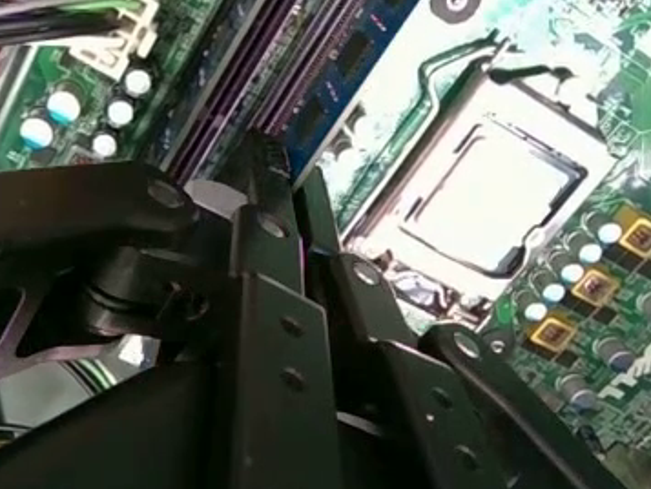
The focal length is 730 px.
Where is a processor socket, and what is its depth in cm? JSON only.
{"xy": [506, 165], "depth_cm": 18.4}
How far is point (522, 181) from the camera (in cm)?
18.6
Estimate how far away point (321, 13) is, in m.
0.164
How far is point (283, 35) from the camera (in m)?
0.168
